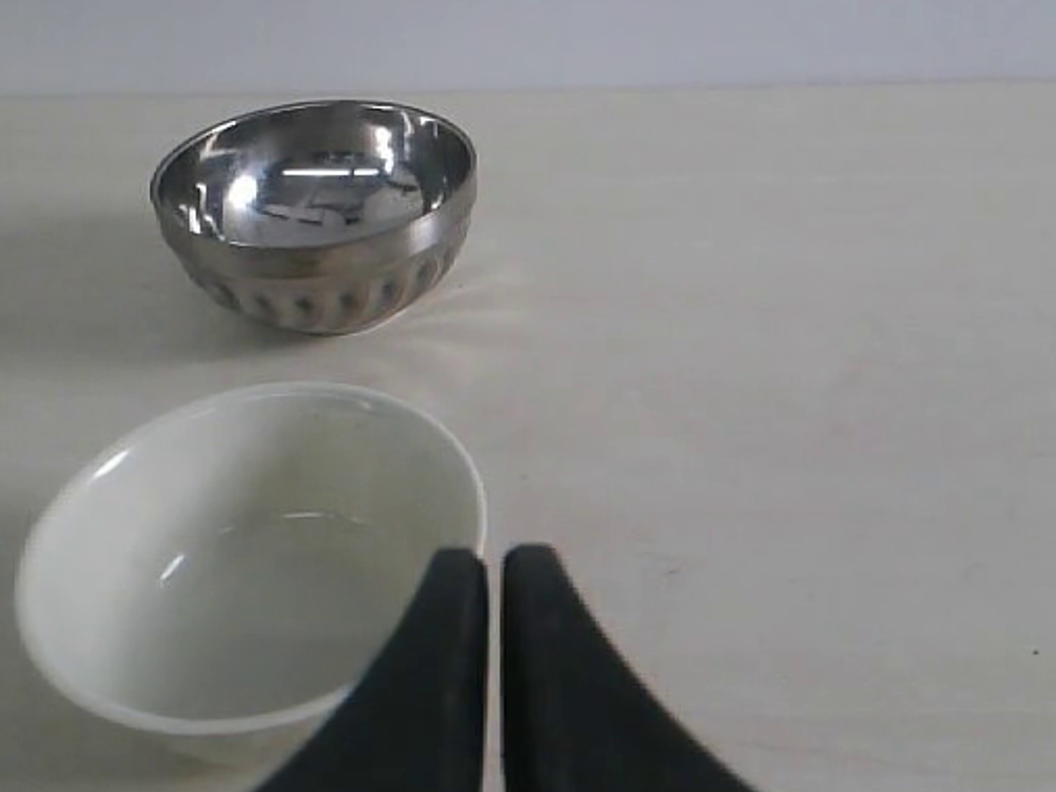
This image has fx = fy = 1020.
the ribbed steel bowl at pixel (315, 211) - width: 12.2 centimeters
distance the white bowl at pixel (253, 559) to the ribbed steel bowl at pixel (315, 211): 18.4 centimeters
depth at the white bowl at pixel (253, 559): 34.2 centimeters
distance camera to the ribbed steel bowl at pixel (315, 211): 46.9 centimeters
